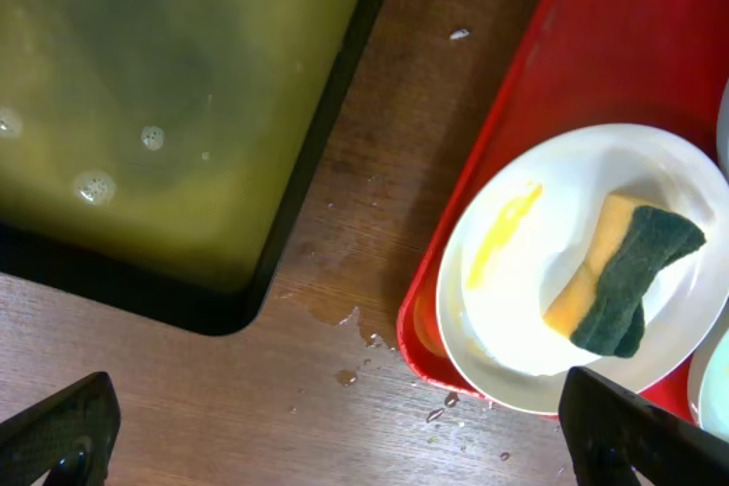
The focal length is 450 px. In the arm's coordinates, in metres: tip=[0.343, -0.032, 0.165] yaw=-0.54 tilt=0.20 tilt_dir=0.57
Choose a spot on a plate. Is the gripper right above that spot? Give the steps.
Plate: at (630, 159)
Where the gripper would land: (315, 211)
Offset right in the picture ≈ 0.185 m
Offset up in the picture ≈ 0.032 m
Picture right, in the arm's axes = (cos(yaw), sin(yaw)) = (cos(-0.54), sin(-0.54)) = (0.858, -0.514)
Picture up, in the arm's axes = (-sin(yaw), cos(yaw)) = (0.514, 0.858)
Move = offset right × picture right + offset up × picture up = 0.185 × (0.858, -0.514) + 0.032 × (0.514, 0.858) = (0.175, -0.068) m
Target = tip + move = (0.343, -0.032) + (0.175, -0.068) = (0.518, -0.100) m
Length of the move = √(0.175² + (-0.068)²) = 0.188 m
Lined up (within 0.02 m)? 0.188 ≥ 0.02, so no
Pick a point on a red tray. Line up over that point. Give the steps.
Red tray: at (630, 48)
Where the gripper would land: (315, 211)
Offset right in the picture ≈ 0.174 m
Offset up in the picture ≈ 0.093 m
Picture right, in the arm's axes = (cos(yaw), sin(yaw)) = (cos(-0.54), sin(-0.54)) = (0.858, -0.514)
Picture up, in the arm's axes = (-sin(yaw), cos(yaw)) = (0.514, 0.858)
Move = offset right × picture right + offset up × picture up = 0.174 × (0.858, -0.514) + 0.093 × (0.514, 0.858) = (0.197, -0.010) m
Target = tip + move = (0.343, -0.032) + (0.197, -0.010) = (0.540, -0.042) m
Length of the move = √(0.197² + (-0.010)²) = 0.197 m
Lined up before moving (within 0.02 m)? 0.197 ≥ 0.02, so no
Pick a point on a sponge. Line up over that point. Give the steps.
Sponge: at (643, 237)
Where the gripper would land: (315, 211)
Offset right in the picture ≈ 0.181 m
Offset up in the picture ≈ -0.009 m
Picture right, in the arm's axes = (cos(yaw), sin(yaw)) = (cos(-0.54), sin(-0.54)) = (0.858, -0.514)
Picture up, in the arm's axes = (-sin(yaw), cos(yaw)) = (0.514, 0.858)
Move = offset right × picture right + offset up × picture up = 0.181 × (0.858, -0.514) + (-0.009) × (0.514, 0.858) = (0.151, -0.101) m
Target = tip + move = (0.343, -0.032) + (0.151, -0.101) = (0.494, -0.133) m
Length of the move = √(0.151² + (-0.101)²) = 0.182 m
Lined up before moving (within 0.02 m)? 0.182 ≥ 0.02, so no
